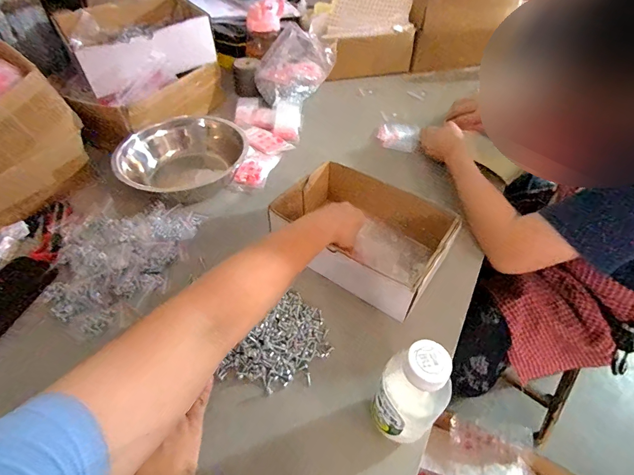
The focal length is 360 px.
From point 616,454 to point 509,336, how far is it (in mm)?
947

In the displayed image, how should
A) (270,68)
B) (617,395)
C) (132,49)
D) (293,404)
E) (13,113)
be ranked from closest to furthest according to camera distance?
1. (293,404)
2. (13,113)
3. (132,49)
4. (270,68)
5. (617,395)

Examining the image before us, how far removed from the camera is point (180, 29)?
74.0 centimetres

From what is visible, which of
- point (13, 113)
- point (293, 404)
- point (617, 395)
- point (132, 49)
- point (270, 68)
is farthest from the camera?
point (617, 395)

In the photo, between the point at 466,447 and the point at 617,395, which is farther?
the point at 617,395

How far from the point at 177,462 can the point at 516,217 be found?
1.906 feet

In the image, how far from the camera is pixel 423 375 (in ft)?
1.031

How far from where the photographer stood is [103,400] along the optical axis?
277mm

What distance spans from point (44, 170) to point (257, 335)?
506 millimetres

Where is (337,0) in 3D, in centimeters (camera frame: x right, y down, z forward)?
(5.5, -64.5, 96.2)

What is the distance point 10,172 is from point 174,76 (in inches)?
14.76

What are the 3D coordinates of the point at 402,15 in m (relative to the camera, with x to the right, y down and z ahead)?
(0.238, -0.623, 0.997)

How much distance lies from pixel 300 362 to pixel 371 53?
2.963 feet

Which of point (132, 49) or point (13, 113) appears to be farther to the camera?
point (132, 49)

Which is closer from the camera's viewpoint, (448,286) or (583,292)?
(448,286)

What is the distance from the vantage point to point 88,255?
21.97 inches

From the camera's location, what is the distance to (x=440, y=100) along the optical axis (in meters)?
1.049

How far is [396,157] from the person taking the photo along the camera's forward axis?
839 millimetres

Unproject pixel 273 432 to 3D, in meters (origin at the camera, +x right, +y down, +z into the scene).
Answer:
(-0.051, 0.230, 0.438)

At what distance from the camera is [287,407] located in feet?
1.487

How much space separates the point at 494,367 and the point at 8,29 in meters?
1.263

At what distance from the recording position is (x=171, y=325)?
315 mm

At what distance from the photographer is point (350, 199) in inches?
26.04
